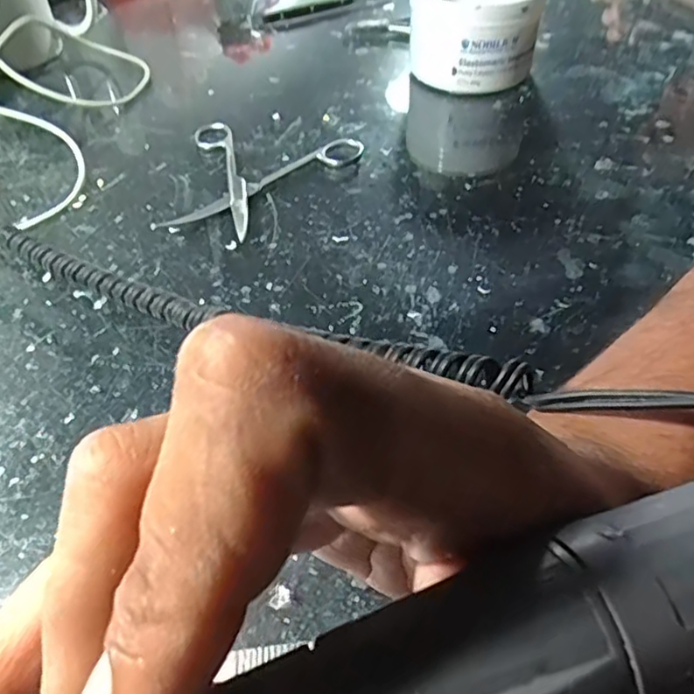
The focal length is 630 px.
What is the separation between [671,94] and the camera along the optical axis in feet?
1.394

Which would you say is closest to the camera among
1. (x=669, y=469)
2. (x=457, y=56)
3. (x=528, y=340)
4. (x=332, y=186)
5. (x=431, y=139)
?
(x=669, y=469)

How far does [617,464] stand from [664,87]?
383 mm

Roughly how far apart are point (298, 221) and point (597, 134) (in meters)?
0.204

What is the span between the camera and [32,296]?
1.061ft

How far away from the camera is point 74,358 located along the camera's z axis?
0.293 m

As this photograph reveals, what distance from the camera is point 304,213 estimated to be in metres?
0.359

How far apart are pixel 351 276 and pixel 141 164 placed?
17.6cm

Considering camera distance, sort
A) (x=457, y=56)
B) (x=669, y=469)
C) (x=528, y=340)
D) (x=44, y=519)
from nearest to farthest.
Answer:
(x=669, y=469) → (x=44, y=519) → (x=528, y=340) → (x=457, y=56)

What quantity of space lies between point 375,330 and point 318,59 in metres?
0.303

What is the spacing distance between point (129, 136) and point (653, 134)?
34.2cm

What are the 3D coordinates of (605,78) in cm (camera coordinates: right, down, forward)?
(18.6, -19.4, 45.2)

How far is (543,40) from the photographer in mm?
504

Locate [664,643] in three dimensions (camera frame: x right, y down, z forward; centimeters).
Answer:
(4.0, 3.7, 8.1)

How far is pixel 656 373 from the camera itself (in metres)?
0.185

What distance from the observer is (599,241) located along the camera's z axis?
331 mm

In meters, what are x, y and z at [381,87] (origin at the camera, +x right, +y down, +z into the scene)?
(0.025, -0.193, 0.465)

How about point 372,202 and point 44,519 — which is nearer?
point 44,519

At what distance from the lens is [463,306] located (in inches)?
11.98

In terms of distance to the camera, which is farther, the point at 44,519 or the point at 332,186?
the point at 332,186

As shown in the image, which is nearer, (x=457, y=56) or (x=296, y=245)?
(x=296, y=245)

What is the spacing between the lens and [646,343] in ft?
0.657
